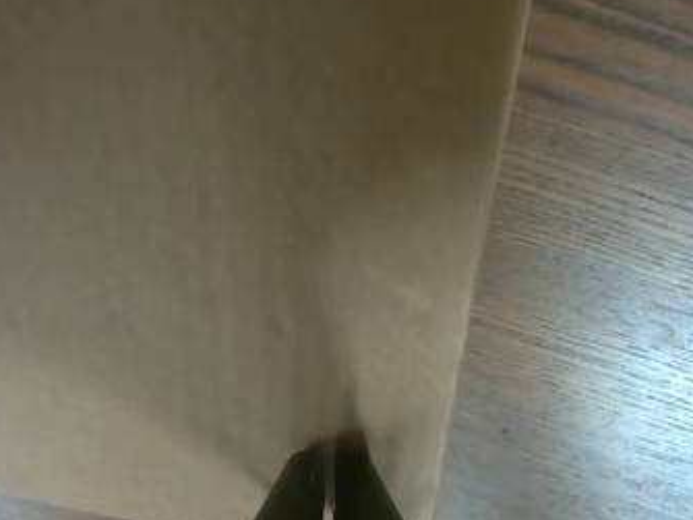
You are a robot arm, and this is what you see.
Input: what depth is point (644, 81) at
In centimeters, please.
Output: 15.8 centimetres.
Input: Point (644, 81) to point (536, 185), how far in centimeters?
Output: 3.5 centimetres.
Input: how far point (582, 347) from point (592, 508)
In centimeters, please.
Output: 6.7 centimetres.
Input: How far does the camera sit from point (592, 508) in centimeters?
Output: 22.8 centimetres.
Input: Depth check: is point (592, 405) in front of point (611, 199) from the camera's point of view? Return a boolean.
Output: False
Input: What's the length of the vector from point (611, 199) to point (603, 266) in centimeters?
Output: 2.0 centimetres.
